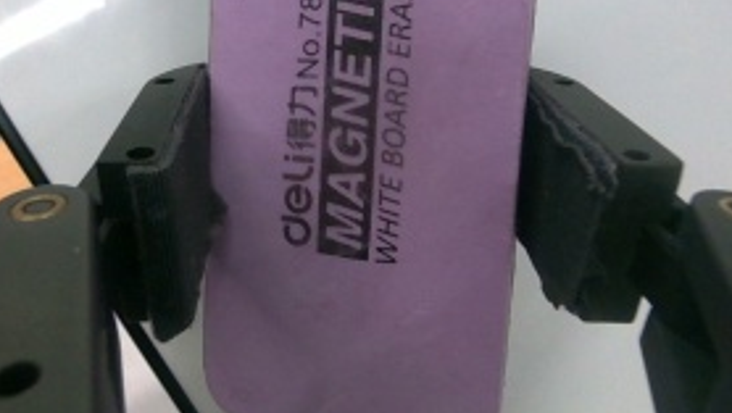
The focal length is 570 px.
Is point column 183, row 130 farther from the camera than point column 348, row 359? No
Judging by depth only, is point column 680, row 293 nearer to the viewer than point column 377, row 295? Yes
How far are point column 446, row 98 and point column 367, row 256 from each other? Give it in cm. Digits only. 3
